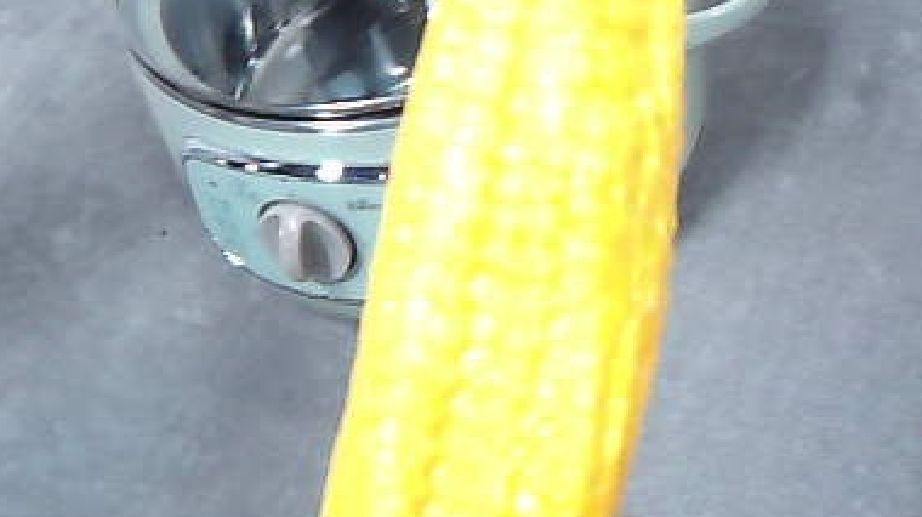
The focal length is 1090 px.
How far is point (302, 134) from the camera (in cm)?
39.1
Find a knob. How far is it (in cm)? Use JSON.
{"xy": [304, 239], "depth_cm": 41.2}
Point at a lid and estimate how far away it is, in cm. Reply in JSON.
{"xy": [277, 6], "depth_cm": 51.2}
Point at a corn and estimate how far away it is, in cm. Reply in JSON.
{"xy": [520, 263], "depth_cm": 11.5}
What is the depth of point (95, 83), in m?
0.633
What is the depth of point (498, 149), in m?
0.114
